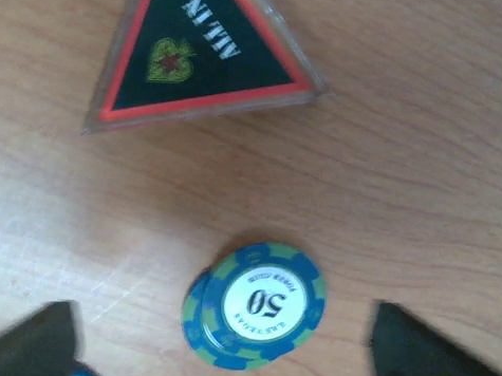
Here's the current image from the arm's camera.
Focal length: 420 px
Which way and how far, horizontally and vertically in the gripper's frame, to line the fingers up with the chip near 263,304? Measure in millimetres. 13 mm right, then 21 mm down
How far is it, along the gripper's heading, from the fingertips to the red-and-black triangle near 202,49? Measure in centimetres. 4.6 cm
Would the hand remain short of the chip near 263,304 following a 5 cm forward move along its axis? no
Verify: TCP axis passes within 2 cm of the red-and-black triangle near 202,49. no
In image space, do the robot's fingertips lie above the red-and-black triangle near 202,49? no
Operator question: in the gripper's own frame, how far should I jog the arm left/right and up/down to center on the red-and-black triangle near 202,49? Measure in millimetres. 6 mm left, then 55 mm up
